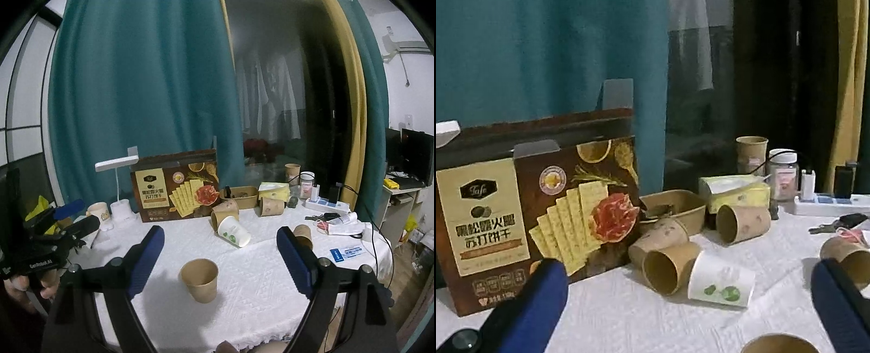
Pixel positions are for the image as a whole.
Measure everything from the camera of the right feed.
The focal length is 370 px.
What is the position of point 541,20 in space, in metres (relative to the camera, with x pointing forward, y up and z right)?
(0.561, 0.262, -0.194)

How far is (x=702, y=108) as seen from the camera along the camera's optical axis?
61.34 inches

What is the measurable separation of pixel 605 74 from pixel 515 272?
1.196 ft

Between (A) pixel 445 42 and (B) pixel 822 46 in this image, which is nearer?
(A) pixel 445 42

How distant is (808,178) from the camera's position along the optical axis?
2.395ft

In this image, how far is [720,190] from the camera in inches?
26.76

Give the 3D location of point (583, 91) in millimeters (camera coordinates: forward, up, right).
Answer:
(627, 149, -124)

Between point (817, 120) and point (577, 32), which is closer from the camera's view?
point (577, 32)

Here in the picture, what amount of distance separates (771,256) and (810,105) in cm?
84.0

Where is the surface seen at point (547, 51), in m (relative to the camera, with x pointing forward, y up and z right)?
(0.589, 0.212, -0.186)

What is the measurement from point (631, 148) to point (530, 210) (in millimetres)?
181

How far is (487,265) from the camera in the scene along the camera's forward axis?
1.518ft

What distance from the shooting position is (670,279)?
1.703ft

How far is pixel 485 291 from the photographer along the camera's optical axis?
1.534ft

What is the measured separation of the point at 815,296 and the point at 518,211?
438 mm

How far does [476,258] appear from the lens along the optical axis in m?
0.452

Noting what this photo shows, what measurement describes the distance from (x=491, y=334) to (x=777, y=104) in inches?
53.09

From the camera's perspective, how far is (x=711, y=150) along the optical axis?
60.53 inches

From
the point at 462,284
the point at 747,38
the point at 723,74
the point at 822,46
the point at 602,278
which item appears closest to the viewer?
the point at 462,284

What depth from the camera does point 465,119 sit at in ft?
1.676

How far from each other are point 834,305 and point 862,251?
1.487 feet

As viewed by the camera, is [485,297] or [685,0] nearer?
[485,297]

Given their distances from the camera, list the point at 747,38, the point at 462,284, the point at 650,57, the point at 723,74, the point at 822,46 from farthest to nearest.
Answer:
1. the point at 723,74
2. the point at 747,38
3. the point at 822,46
4. the point at 650,57
5. the point at 462,284
